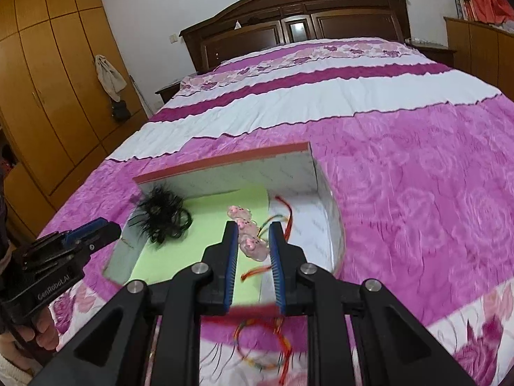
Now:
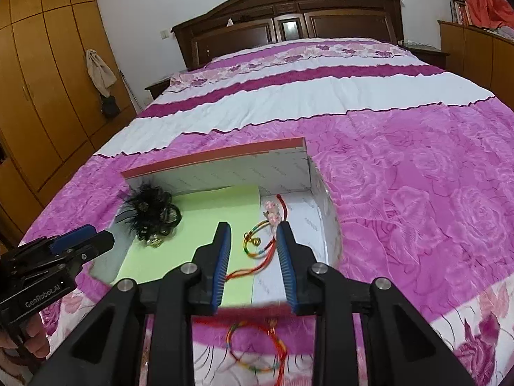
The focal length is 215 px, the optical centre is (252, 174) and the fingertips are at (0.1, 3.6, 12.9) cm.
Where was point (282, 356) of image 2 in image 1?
[287, 353]
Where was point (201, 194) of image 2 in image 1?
[212, 198]
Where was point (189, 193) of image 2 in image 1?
[200, 197]
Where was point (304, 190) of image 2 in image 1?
[311, 192]
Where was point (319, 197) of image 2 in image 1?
[326, 199]
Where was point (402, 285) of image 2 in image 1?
[404, 286]
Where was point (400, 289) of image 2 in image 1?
[394, 291]
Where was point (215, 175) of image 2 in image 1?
[224, 179]
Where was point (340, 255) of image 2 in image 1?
[343, 255]
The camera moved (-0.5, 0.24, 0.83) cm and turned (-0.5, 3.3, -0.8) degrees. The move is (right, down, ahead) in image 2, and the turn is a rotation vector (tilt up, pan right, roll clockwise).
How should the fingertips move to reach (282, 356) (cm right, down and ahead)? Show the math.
Same point in image 1: (287, 353)
Lens distortion: too large to triangulate
Depth by eye: about 12.8 cm
Right of the camera: about 2.5 cm
Down from the camera: about 15.0 cm
From the fingertips = (right, down, depth) - fingertips = (2.5, 15.0, 12.8) - (0.1, 3.6, 12.9) = (2.4, 11.4, -0.1) cm
If I closed now, would that point be between the fingertips? no
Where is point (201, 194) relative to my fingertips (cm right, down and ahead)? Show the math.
Same point in image 1: (212, 198)
Lens distortion: small
With the camera's turn undone = (212, 198) rotated by (0.5, -3.3, 0.8) degrees = (199, 196)
Parallax in x = 199 - 201 = -2 px, too small to triangulate
Depth by eye: about 29.3 cm
Right of the camera: about -7.1 cm
Down from the camera: about 2.9 cm
From the fingertips = (right, down, depth) - fingertips = (-7.1, 2.9, 29.3) - (0.1, 3.6, 12.9) = (-7.2, -0.7, 16.4) cm
If I closed now, would that point be between the fingertips? no
